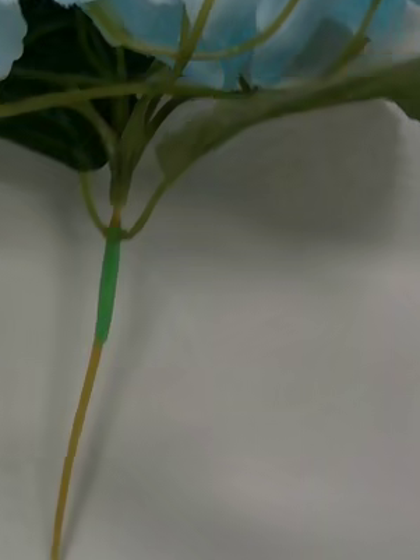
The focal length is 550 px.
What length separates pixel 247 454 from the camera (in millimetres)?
177

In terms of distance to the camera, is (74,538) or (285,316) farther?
(74,538)

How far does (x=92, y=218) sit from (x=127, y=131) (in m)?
0.030

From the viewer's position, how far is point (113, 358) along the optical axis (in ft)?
0.553

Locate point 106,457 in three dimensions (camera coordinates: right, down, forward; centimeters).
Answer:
(-3.4, 5.9, 18.0)

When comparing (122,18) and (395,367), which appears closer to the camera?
(122,18)

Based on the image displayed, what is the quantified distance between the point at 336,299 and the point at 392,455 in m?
0.057

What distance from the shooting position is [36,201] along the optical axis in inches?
6.06

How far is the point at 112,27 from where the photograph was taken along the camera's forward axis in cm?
8.1

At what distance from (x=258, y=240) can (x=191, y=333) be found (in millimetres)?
34

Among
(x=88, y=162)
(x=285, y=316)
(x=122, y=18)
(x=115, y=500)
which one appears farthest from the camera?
(x=115, y=500)

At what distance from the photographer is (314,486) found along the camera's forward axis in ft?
0.591

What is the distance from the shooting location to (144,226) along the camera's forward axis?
155mm

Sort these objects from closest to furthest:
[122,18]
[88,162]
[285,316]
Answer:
[122,18]
[88,162]
[285,316]

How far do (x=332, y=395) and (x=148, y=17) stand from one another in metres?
0.124

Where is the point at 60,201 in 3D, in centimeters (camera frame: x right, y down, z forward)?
(-4.2, -2.2, 15.4)

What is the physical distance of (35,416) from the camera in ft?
0.579

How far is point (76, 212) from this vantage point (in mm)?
155

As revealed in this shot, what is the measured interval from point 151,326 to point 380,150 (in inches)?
3.18

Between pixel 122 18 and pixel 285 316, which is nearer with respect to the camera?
pixel 122 18

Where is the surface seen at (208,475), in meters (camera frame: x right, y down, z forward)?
(-0.001, 0.064, 0.181)

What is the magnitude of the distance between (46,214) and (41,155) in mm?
17

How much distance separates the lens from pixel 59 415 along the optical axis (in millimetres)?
176
